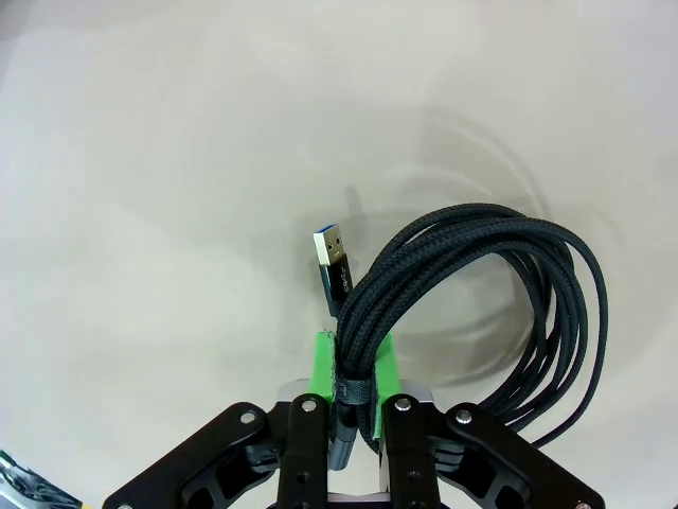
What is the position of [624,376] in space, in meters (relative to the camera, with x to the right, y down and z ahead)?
(0.184, 0.074, 0.196)

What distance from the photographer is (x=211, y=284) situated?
178 millimetres

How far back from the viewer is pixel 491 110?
0.148 m

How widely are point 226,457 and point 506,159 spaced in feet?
0.508

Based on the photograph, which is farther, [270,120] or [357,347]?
[270,120]

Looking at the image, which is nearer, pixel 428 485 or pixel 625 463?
pixel 428 485

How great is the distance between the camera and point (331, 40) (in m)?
0.141

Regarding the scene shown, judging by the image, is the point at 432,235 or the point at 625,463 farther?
the point at 625,463

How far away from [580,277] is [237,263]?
0.556 ft

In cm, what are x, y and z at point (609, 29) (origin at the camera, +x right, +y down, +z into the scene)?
(13.1, -11.3, 13.0)

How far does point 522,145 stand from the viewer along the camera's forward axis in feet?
0.501

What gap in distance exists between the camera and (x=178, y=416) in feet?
0.684

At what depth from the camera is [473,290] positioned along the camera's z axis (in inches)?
6.93

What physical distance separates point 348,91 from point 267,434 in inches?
5.08

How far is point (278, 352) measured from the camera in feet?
0.622

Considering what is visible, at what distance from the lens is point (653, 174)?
15.3 cm

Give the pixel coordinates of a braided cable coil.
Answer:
(477, 298)

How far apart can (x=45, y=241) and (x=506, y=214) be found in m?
0.234
